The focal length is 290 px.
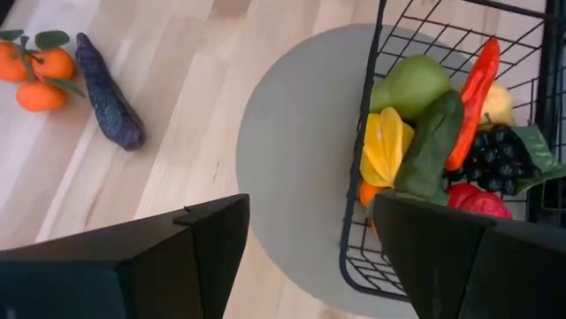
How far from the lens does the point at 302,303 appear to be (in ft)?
1.067

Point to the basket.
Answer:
(424, 49)

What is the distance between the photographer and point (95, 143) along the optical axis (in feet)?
1.110

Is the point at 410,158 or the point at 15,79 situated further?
the point at 15,79

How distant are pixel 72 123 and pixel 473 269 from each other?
0.413 m

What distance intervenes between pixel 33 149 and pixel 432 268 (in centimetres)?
42.1

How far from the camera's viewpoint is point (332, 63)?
388mm

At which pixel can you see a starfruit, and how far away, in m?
(386, 145), 0.299 m

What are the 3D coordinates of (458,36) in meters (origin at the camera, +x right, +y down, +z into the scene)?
(0.252, -0.183, 0.413)

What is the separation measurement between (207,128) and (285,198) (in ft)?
0.426

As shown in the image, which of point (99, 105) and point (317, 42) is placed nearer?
point (99, 105)

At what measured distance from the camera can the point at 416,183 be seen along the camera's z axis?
256mm

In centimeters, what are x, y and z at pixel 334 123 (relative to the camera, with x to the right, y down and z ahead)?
(6.4, -5.0, 37.1)

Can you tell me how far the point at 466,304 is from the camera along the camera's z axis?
64 mm

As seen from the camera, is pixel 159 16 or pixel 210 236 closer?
pixel 210 236

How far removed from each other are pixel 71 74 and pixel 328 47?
0.325 meters

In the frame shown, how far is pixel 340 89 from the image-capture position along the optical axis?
381 millimetres

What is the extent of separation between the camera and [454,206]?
303 millimetres

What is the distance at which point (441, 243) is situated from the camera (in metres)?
0.072
